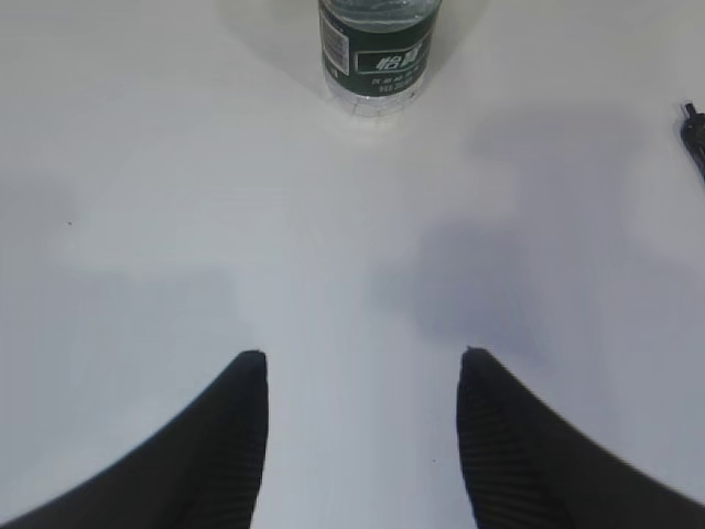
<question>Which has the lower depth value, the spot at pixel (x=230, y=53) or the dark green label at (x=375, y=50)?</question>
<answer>the dark green label at (x=375, y=50)</answer>
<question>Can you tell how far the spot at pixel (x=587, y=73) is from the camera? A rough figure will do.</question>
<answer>34 cm</answer>
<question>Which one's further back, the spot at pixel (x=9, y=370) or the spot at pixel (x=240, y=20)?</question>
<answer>the spot at pixel (x=240, y=20)</answer>
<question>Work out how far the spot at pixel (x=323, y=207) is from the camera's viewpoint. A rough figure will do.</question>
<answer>31 cm</answer>
